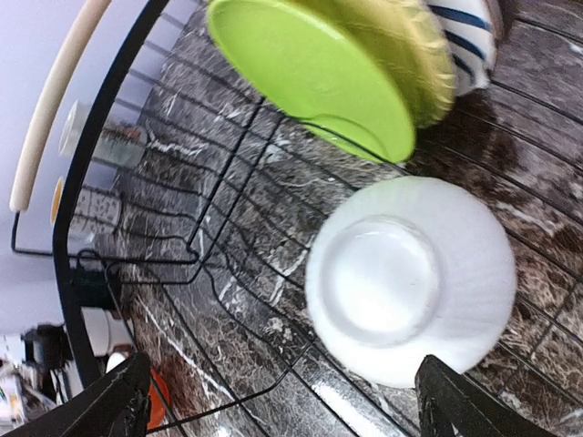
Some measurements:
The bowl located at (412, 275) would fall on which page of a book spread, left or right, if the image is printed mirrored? left
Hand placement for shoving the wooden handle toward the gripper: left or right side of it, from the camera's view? left
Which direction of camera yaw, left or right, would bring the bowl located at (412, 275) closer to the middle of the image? right
